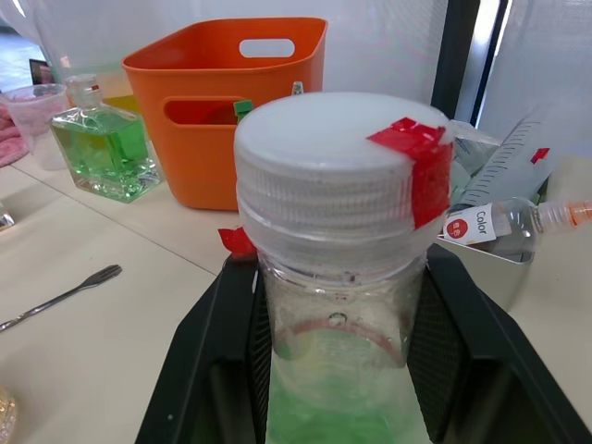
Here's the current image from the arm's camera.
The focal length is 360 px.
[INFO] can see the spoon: true
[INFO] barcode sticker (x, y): no barcode sticker in this image
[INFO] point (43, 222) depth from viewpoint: 384 millimetres
